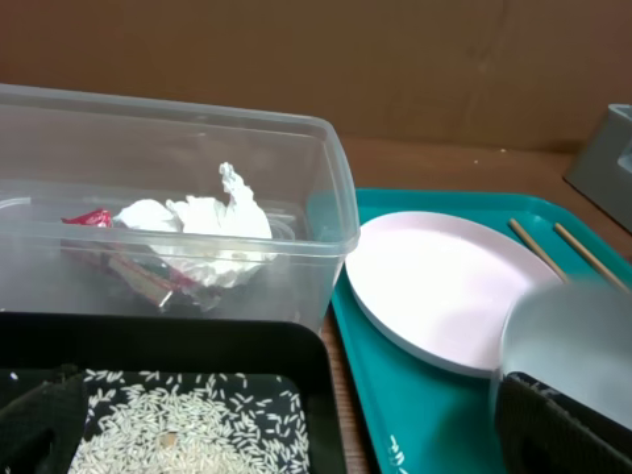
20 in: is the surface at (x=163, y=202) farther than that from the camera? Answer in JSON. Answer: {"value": false}
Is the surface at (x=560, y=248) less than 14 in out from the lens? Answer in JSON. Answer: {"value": false}
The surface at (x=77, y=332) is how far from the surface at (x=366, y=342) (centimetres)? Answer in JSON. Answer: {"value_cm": 19.0}
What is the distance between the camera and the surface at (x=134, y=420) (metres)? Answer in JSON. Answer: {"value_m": 0.235}
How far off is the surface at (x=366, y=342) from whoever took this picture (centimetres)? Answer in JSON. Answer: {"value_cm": 31.0}
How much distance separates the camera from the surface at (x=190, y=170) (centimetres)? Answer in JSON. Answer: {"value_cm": 37.9}
